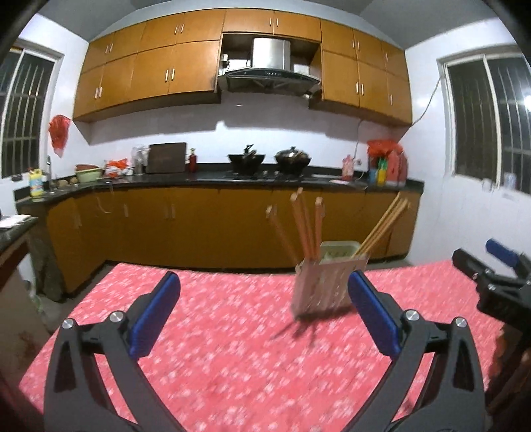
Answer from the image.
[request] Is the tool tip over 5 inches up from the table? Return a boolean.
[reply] True.
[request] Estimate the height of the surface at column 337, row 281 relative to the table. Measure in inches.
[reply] 3.7 inches.
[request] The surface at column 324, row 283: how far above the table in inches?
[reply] 3.7 inches.
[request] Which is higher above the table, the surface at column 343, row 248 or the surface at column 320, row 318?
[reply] The surface at column 343, row 248.
